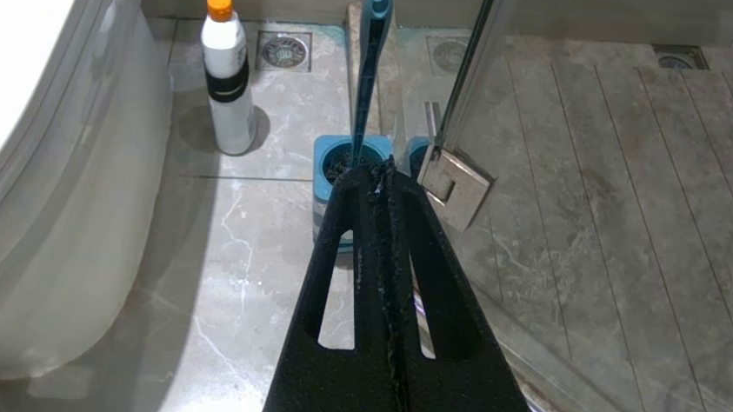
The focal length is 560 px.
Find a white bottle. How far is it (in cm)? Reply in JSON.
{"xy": [223, 31], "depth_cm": 67.5}
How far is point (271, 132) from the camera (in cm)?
87.4
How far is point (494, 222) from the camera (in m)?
0.504
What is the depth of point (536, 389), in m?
0.651
